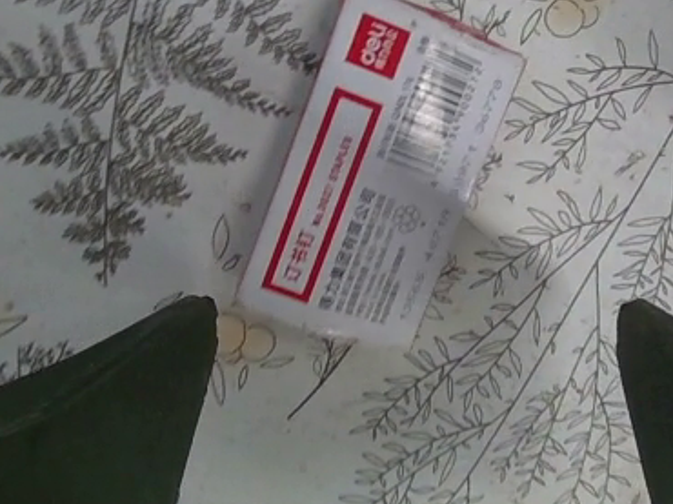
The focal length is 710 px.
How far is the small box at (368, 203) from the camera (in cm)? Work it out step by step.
Real size: about 6.8 cm
Opposite edges: (319, 333), (440, 15)
Size in the image = sqrt((440 - 319)^2 + (333 - 15)^2) = 340 px
Distance = focal length * real size / size in the image = 710 * 6.8 / 340 = 14.2 cm
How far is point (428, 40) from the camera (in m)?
0.14
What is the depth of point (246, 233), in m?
0.15
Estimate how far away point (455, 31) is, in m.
0.14
